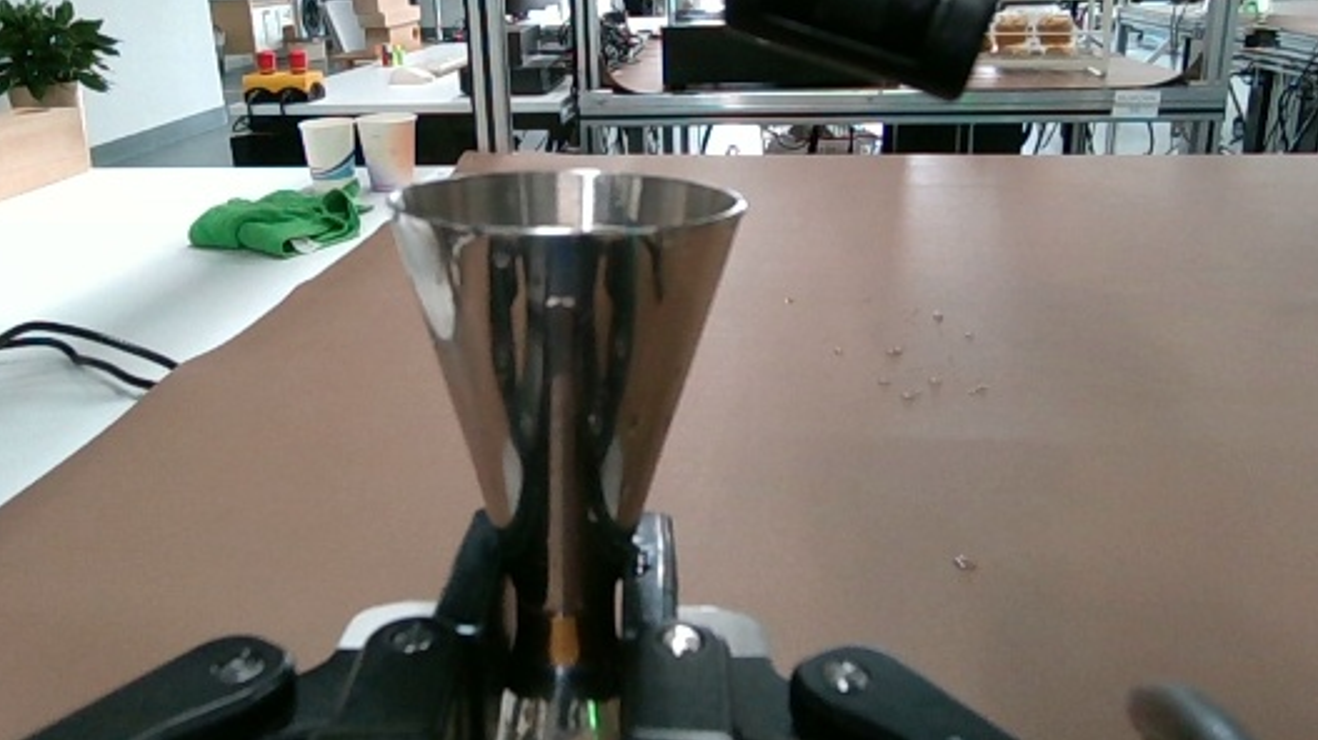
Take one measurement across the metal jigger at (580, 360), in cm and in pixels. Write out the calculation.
Actual size ≈ 7.2 cm
Endpoints: (566, 171), (607, 702)
Apparent size = √((607 - 566)² + (702 - 171)²) = 533 px
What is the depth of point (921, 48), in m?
0.175
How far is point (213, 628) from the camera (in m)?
0.396
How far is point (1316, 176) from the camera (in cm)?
106.3
